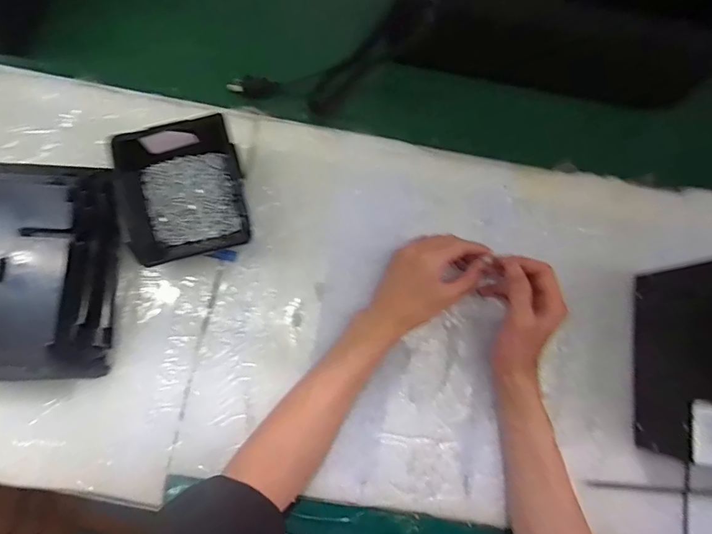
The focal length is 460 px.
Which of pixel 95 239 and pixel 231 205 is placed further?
pixel 231 205

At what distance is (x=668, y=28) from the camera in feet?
2.131

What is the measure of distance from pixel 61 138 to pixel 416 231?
0.417 metres

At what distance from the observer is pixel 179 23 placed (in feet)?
2.084

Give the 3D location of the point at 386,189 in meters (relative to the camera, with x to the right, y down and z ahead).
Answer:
(0.033, -0.087, 0.525)

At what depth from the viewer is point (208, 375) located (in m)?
0.470

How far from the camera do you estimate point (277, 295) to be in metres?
0.490

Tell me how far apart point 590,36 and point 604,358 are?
1.895 feet

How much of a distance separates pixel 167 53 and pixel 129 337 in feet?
1.368

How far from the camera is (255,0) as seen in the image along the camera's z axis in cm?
62.8

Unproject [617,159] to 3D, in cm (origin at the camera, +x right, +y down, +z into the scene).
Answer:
(47.1, -19.5, 87.4)

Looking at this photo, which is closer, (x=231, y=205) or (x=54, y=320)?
(x=54, y=320)

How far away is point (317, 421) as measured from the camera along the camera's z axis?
0.445 m

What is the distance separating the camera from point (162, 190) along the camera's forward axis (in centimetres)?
48.7

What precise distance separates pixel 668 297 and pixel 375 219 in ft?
0.985

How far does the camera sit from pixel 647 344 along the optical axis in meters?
0.498

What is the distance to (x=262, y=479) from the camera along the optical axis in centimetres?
42.2

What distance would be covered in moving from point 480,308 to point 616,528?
0.816 feet

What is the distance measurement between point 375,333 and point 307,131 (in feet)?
0.793

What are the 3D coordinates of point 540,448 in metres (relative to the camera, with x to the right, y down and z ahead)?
(0.170, 0.168, 0.444)

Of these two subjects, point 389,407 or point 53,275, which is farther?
point 389,407
